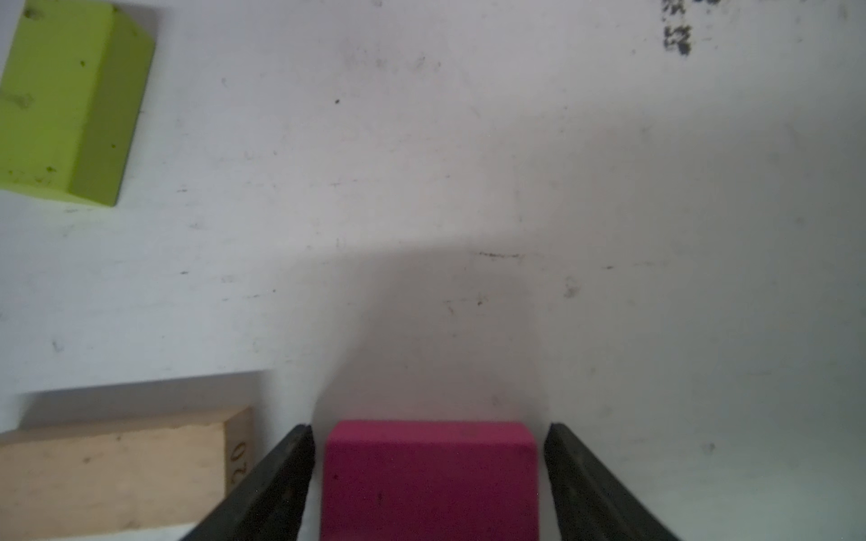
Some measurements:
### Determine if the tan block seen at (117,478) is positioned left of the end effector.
Yes

